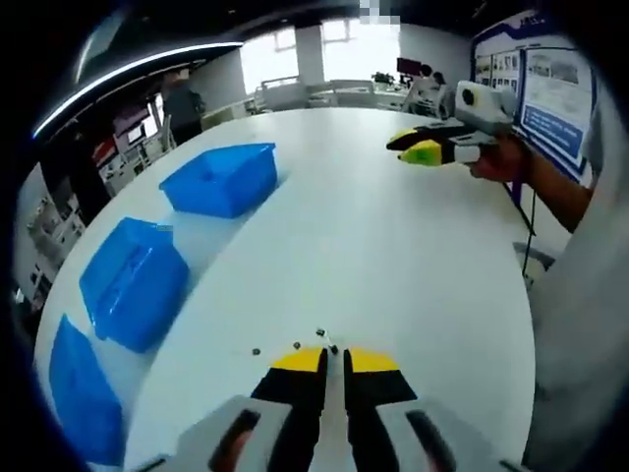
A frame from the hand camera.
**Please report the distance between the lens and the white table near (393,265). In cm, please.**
It's about 16.9 cm away.

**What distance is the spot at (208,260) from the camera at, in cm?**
18.8 cm, roughly.

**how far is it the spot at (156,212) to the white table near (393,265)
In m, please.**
I get 0.400 m.

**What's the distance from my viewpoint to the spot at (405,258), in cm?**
Approximately 17.4 cm.

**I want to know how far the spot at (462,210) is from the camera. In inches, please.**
Roughly 8.5 in from the viewpoint.

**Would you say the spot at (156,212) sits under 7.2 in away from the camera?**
no

